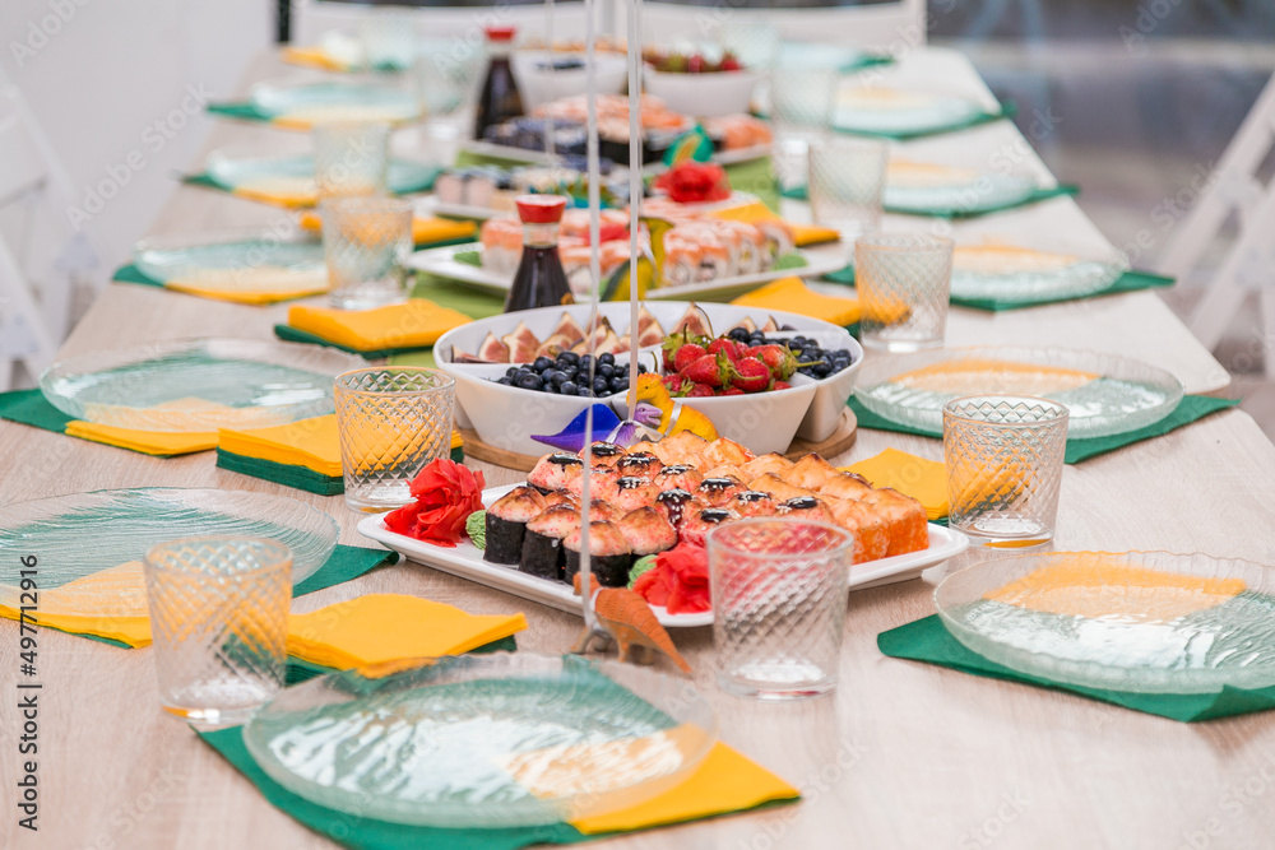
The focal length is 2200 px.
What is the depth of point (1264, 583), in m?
1.209
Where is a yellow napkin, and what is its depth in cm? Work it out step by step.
Location: (390, 632)
Edges: (288, 637), (525, 625)
Span in the image = sqrt((525 - 288)^2 + (637 - 625)^2) = 237 px
Real span ≈ 12.3 cm
Depth = focal length * real span / span in the image = 2200 * 12.3 / 237 = 114.2 cm
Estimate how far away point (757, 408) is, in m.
1.376
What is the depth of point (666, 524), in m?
1.185
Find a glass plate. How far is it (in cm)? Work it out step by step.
Location: (485, 741)
Edges: (247, 744), (714, 733)
Span in the image = sqrt((714 - 247)^2 + (744 - 733)^2) = 467 px
Real span ≈ 22.2 cm
Depth = focal length * real span / span in the image = 2200 * 22.2 / 467 = 104.6 cm
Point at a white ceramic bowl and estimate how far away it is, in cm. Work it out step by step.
Location: (724, 412)
Edges: (437, 362), (851, 385)
Span in the image = sqrt((851 - 437)^2 + (385 - 362)^2) = 415 px
Real span ≈ 26.6 cm
Depth = focal length * real span / span in the image = 2200 * 26.6 / 415 = 141.0 cm
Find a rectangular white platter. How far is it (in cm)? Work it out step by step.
Location: (568, 602)
Edges: (358, 530), (960, 551)
Span in the image = sqrt((960 - 358)^2 + (551 - 530)^2) = 602 px
Real span ≈ 33.1 cm
Depth = focal length * real span / span in the image = 2200 * 33.1 / 602 = 121.0 cm
